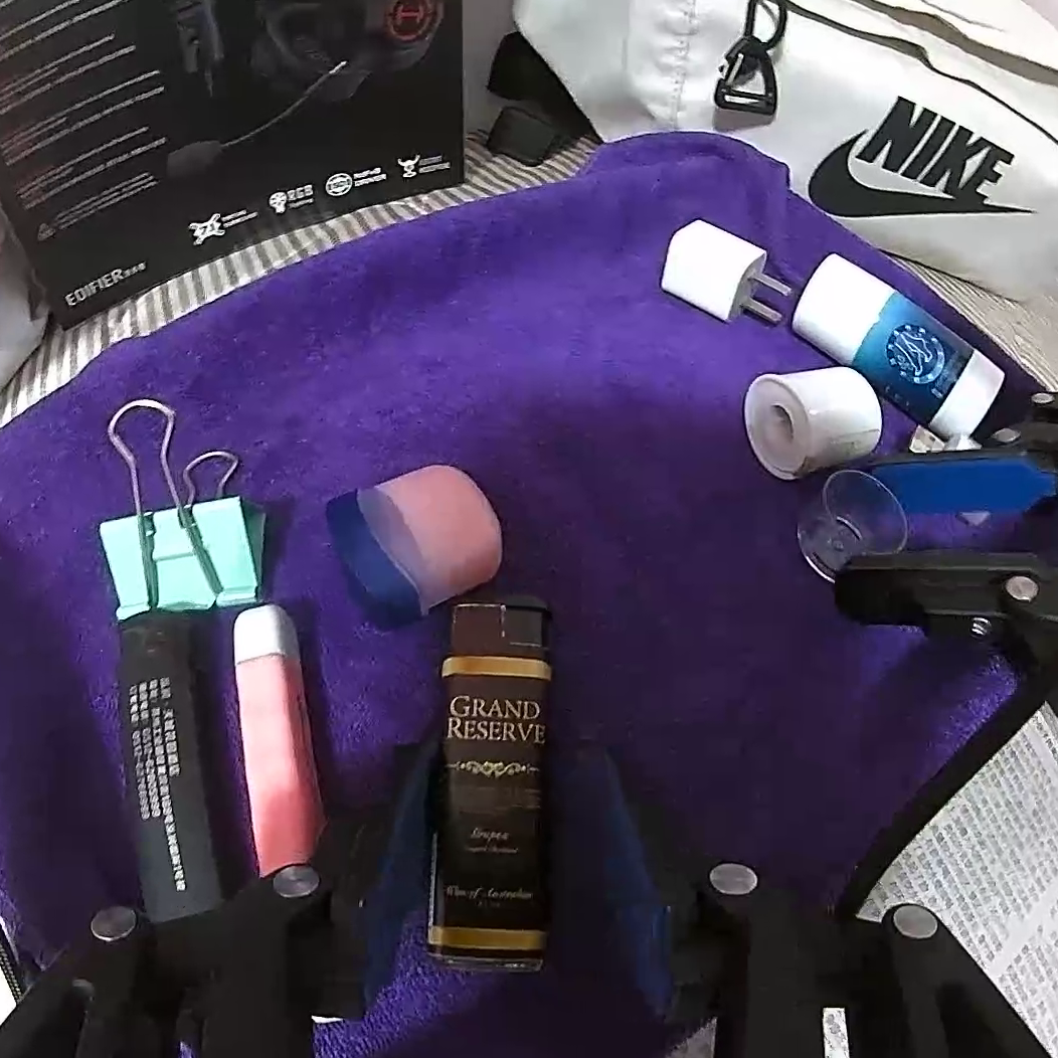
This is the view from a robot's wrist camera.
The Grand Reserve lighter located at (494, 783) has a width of 2.1 centimeters.
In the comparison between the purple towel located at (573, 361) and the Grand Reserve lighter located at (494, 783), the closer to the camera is the Grand Reserve lighter.
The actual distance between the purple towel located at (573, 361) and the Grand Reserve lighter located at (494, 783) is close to 13.2 centimeters.
